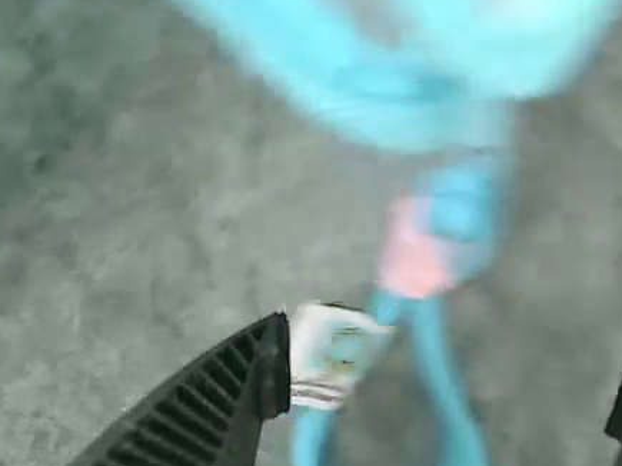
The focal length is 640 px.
Q1. Checking: how far is the spot at (461, 109) from the spot at (321, 75), in inches? Answer in a sentence.
A1. The 3D distance between the spot at (461, 109) and the spot at (321, 75) comes to 1.5 inches.

Q2. distance camera the spot at (572, 448)
(Unit: inches) Answer in a sentence.
A2. The z-distance from the camera to the spot at (572, 448) is 7.0 inches.

Q3. Estimate the distance from the camera to the spot at (321, 75). (Unit: inches) Answer in a sentence.
A3. From the viewpoint of this photo, the spot at (321, 75) is 6.7 inches away.

Q4. Distance, the spot at (619, 142) to the spot at (596, 156), in inches? Answer in a sentence.
A4. The straight-line distance between the spot at (619, 142) and the spot at (596, 156) is 0.3 inches.

